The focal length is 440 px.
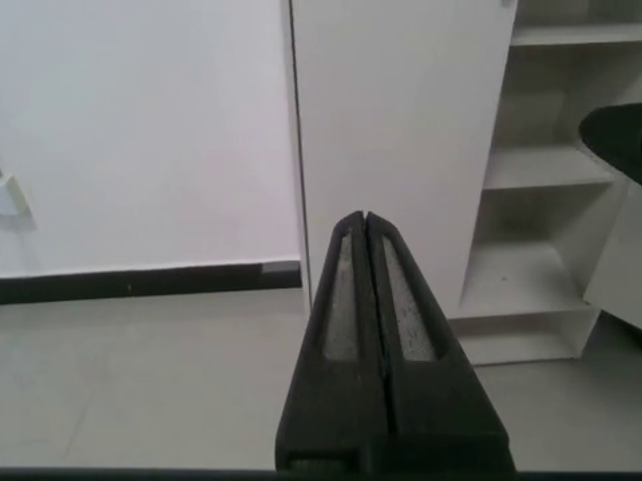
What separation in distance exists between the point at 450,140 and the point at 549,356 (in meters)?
0.465

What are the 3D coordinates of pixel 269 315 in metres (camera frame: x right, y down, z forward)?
(-0.095, 0.137, 0.793)

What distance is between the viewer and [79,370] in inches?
28.30

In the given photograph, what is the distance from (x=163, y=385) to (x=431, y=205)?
19.82 inches

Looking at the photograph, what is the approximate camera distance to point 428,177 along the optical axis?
499 millimetres

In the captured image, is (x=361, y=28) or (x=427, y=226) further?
(x=427, y=226)

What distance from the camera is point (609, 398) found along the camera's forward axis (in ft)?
2.198

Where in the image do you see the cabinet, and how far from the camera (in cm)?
[397, 134], 46.6 cm

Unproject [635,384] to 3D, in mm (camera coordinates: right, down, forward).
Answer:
(510, 233, 686)

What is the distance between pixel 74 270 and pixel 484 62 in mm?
761

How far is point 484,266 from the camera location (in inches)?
28.32

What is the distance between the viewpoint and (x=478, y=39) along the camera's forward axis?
419 mm

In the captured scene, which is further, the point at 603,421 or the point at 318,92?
the point at 603,421

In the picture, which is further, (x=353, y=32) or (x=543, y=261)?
(x=543, y=261)

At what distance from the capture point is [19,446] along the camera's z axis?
627 millimetres

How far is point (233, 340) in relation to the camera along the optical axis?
0.758 m

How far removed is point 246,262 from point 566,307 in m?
0.541

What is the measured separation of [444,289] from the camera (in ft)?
1.968
